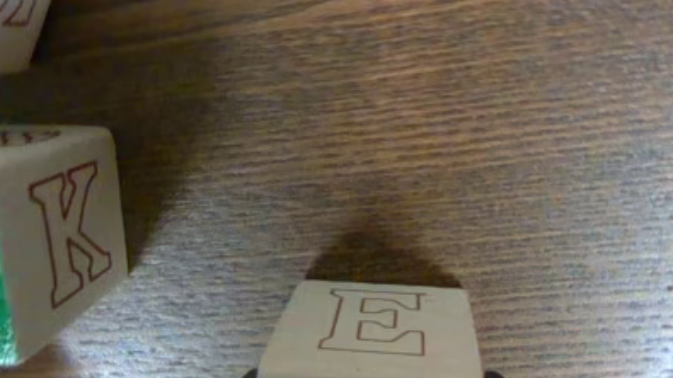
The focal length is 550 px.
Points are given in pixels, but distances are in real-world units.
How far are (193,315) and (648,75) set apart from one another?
9.2 centimetres

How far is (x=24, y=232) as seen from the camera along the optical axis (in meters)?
0.080

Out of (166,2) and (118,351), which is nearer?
(166,2)

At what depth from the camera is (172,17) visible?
0.311 feet

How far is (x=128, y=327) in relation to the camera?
0.113m

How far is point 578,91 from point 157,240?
0.261ft

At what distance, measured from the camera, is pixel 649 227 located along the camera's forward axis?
0.091 m

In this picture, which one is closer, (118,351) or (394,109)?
(394,109)

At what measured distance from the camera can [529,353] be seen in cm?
10.1

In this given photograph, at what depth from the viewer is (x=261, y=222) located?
0.102 meters

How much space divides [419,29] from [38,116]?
0.230ft

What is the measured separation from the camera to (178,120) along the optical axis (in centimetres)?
9.9

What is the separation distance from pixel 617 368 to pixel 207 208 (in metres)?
0.081

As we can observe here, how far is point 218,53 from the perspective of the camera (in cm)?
9.5

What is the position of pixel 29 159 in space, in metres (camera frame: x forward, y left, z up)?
(0.081, 0.043, 0.004)

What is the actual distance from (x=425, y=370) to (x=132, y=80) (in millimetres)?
69

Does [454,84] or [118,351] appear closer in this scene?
[454,84]

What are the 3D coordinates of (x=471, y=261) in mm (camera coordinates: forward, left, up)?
(98, -24, -13)

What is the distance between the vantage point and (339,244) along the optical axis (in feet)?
0.331

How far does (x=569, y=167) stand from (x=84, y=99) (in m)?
0.086

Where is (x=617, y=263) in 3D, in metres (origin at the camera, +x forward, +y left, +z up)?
(0.094, -0.049, -0.013)
